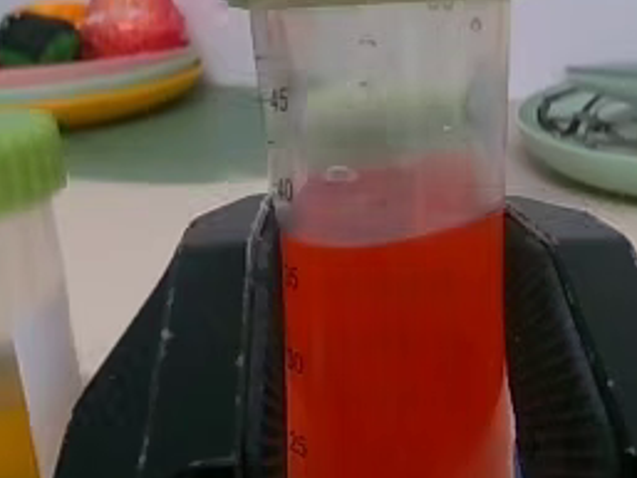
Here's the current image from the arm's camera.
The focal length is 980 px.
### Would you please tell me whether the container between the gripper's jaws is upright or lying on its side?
It is standing upright.

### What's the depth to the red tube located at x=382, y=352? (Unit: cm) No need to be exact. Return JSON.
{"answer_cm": 9}

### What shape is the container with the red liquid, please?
Roughly cylindrical

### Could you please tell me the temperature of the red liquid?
I'm sorry, but the temperature of the liquid can't be determined from a photo.

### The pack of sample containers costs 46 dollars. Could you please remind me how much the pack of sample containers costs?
The pack of sample containers costs 46 dollars.

